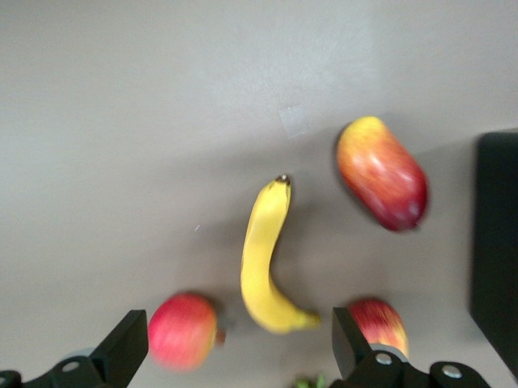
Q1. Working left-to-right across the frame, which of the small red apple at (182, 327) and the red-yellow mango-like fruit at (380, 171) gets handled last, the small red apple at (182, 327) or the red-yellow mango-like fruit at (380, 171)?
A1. The red-yellow mango-like fruit

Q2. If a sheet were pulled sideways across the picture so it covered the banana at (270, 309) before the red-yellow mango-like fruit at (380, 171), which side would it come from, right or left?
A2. Left

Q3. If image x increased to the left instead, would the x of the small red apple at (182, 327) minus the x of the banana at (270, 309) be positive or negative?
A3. Positive

